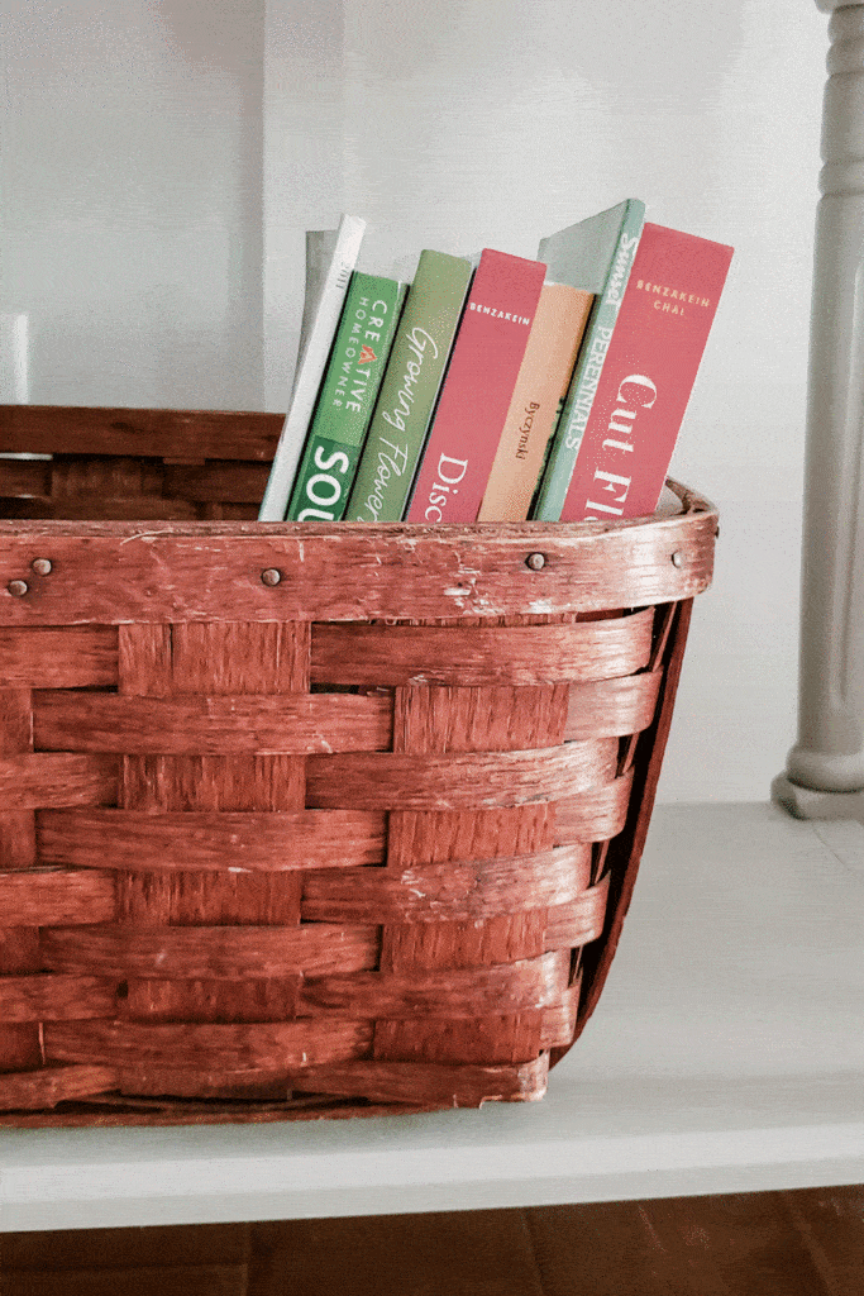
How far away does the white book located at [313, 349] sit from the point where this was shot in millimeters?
Looking through the camera, the white book located at [313, 349] is about 857 mm away.
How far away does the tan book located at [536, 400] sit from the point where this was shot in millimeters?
Looking through the camera, the tan book located at [536, 400] is about 865 mm away.
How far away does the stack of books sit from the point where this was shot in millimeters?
Looking through the camera, the stack of books is about 852 mm away.
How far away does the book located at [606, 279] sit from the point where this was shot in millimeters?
Looking through the camera, the book located at [606, 279] is about 855 mm away.
